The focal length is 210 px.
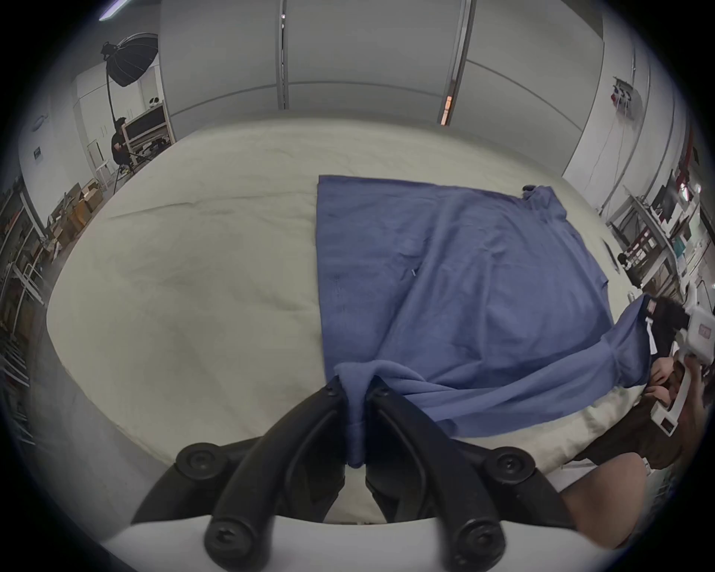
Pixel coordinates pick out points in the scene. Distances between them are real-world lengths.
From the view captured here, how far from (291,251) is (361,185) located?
162 millimetres

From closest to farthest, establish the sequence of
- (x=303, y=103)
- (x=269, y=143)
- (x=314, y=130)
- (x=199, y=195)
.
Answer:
(x=199, y=195)
(x=269, y=143)
(x=314, y=130)
(x=303, y=103)

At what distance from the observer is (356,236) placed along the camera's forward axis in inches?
9.52

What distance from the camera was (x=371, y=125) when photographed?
527 millimetres

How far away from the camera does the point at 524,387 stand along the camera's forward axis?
13.6 centimetres

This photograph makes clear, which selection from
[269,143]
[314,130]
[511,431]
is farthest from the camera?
[314,130]

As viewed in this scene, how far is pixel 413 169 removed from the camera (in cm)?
36.0

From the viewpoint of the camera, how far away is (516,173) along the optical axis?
477 millimetres

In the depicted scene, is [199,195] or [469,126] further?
[469,126]

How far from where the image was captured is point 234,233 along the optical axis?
0.23 m

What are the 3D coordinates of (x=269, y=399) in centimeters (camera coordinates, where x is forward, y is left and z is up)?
(14.7, 7.2, -9.2)

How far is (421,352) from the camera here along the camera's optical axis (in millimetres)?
174

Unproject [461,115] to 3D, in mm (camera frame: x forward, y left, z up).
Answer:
(932, -653, 1081)

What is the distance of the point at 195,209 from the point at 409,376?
1.216 feet

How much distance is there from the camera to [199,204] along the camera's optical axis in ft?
0.87

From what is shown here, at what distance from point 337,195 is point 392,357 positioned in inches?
9.03

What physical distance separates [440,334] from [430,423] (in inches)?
5.01

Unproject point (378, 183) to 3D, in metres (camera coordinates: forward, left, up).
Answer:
(0.311, -0.033, 0.165)

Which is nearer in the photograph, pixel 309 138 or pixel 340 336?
pixel 340 336

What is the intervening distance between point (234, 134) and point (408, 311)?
0.70m

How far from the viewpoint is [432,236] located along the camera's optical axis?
253mm

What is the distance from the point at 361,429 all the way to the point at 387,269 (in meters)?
0.16

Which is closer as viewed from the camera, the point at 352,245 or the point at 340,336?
the point at 340,336
